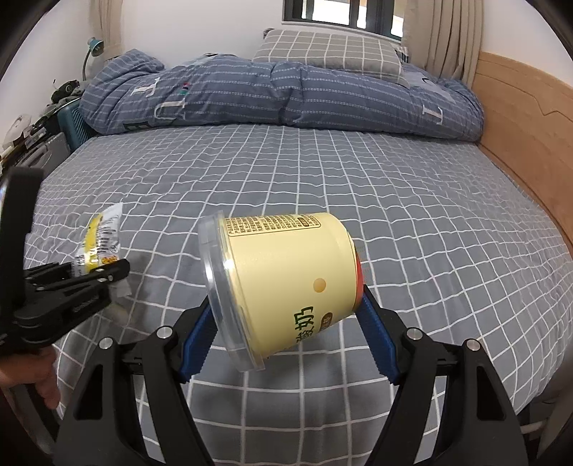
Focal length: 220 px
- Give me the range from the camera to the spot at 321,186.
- 0.399 m.
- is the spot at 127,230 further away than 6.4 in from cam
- Yes.
